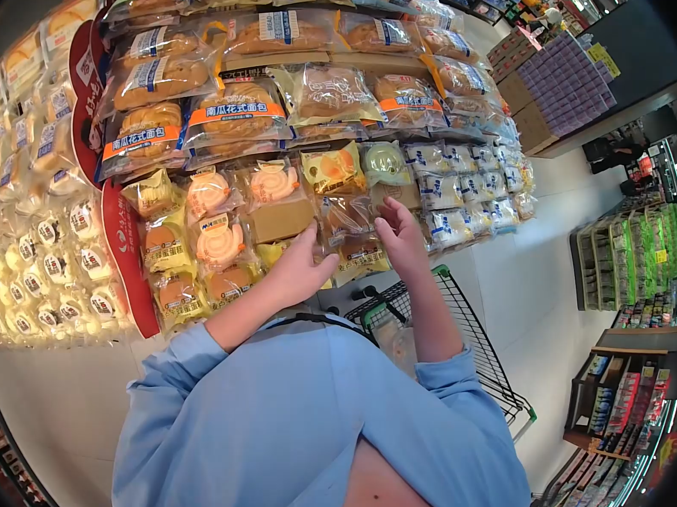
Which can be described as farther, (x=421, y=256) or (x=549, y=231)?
(x=549, y=231)

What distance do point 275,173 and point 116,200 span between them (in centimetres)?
28.9

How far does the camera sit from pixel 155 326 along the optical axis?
378 millimetres

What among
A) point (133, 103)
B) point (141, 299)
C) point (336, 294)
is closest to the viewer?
point (133, 103)

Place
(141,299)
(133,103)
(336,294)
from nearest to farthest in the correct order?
(133,103) < (141,299) < (336,294)

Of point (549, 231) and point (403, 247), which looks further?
point (549, 231)

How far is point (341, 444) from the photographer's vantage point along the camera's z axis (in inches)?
7.51

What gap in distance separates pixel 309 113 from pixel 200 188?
22.2cm

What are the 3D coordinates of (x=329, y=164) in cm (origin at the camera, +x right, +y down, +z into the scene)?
(-1.6, -16.2, 46.2)

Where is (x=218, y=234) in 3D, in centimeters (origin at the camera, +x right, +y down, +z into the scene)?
(-19.5, -3.1, 39.9)

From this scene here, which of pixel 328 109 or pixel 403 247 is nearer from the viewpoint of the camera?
pixel 328 109

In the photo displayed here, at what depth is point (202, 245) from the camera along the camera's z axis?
394mm

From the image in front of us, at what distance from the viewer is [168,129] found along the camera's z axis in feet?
0.929

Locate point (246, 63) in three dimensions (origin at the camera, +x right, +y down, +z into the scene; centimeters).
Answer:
(-14.6, -30.8, 32.5)

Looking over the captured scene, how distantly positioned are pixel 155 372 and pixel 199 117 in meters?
0.354

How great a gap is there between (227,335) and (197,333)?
0.142 feet

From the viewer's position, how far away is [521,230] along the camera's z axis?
1958 millimetres

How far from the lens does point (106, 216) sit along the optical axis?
27.1 cm

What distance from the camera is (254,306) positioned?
1.098 ft

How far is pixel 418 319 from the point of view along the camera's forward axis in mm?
426

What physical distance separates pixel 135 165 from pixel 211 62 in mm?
195

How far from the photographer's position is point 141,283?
0.369 metres

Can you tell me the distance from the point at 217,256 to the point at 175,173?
0.181m
